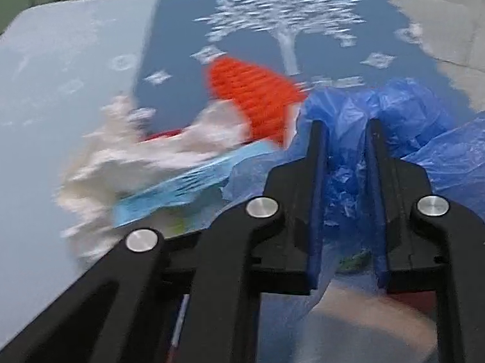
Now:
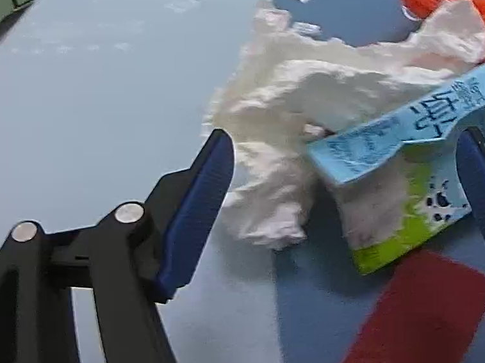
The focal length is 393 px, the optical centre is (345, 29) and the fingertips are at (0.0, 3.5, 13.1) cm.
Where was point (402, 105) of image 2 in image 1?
[168, 179]
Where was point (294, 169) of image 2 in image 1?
[109, 216]
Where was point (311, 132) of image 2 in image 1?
[119, 193]
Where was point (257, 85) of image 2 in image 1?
[83, 165]
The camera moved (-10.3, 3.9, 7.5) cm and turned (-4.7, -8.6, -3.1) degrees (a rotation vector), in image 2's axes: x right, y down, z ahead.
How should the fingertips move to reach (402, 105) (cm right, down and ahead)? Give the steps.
In image 1: (168, 179)
Lens distortion: too large to triangulate
Depth ≈ 15.8 cm
Right of the camera = (x - centre x) · depth / focal length = (402 - 345) · 15.8 / 393 = 2.3 cm
Down from the camera = (y - centre y) · depth / focal length = (105 - 29) · 15.8 / 393 = 3.1 cm
From the fingertips = (right, down, depth) - fingertips = (2.3, 3.1, 15.8) - (0.0, 3.5, 13.1) = (2.3, -0.4, 2.7) cm
Between the fingers? no
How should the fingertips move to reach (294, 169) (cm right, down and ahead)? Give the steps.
In image 1: (109, 216)
Lens distortion: too large to triangulate
Depth ≈ 14.3 cm
Right of the camera ≈ -2.0 cm
Down from the camera ≈ 5.3 cm
From the fingertips = (right, down, depth) - fingertips = (-2.0, 5.3, 14.3) - (0.0, 3.5, 13.1) = (-2.0, 1.8, 1.2) cm
Between the fingers? no
